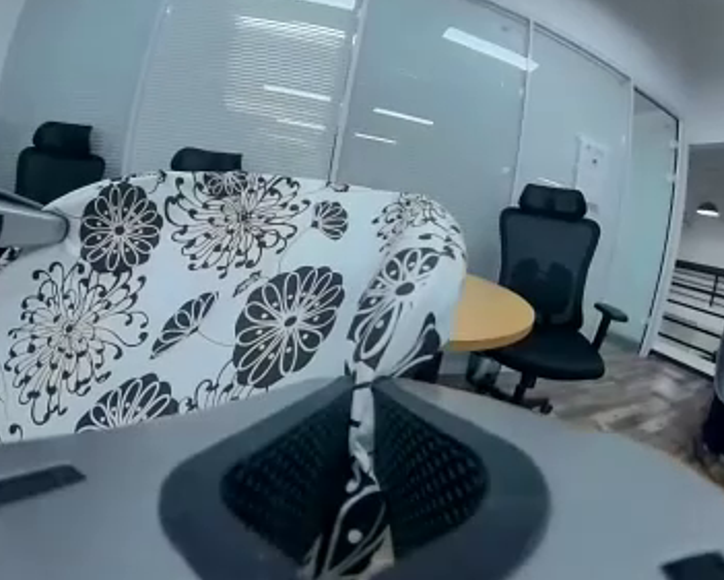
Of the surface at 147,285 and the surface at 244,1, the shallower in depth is the surface at 147,285.
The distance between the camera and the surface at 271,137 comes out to 4.5 feet.
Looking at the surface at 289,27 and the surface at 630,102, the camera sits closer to the surface at 289,27.
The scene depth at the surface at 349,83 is 4.2 feet.
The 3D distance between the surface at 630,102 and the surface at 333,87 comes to 6.3 feet.
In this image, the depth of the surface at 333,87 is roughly 4.2 feet.
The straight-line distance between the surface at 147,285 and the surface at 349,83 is 4.8 feet.
